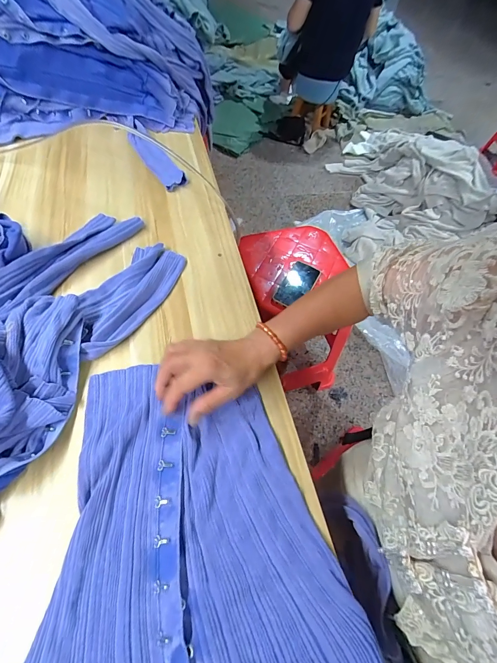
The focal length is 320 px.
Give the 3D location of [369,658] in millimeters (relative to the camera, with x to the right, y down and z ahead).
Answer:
(115, 311, 300)

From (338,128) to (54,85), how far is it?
207.2cm

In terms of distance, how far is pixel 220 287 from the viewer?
0.521 meters

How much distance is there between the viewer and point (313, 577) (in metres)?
0.328

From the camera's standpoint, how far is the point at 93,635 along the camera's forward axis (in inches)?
11.35

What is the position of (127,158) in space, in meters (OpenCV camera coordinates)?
(-0.263, -0.375, 0.683)

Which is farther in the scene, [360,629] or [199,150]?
[199,150]

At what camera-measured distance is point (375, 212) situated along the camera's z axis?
1.789m

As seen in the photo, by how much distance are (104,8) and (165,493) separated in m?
0.932

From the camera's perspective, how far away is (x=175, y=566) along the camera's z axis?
1.039ft

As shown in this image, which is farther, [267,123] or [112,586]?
[267,123]

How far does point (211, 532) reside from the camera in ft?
1.112

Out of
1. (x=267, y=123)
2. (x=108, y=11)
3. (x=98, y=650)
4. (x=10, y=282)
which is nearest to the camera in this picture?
(x=98, y=650)

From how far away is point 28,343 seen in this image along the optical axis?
386mm

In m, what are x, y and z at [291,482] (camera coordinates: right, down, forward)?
(0.050, 0.178, 0.372)

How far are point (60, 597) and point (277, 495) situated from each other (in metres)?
0.229

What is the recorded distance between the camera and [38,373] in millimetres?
385

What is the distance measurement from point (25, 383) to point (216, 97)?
2.489 meters

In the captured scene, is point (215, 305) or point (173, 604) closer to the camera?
point (173, 604)

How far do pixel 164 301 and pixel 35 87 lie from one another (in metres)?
0.604

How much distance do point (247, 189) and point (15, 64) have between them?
1.249 m

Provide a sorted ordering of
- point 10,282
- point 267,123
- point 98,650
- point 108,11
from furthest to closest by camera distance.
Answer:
point 267,123, point 108,11, point 10,282, point 98,650

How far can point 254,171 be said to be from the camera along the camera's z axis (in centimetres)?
189.4
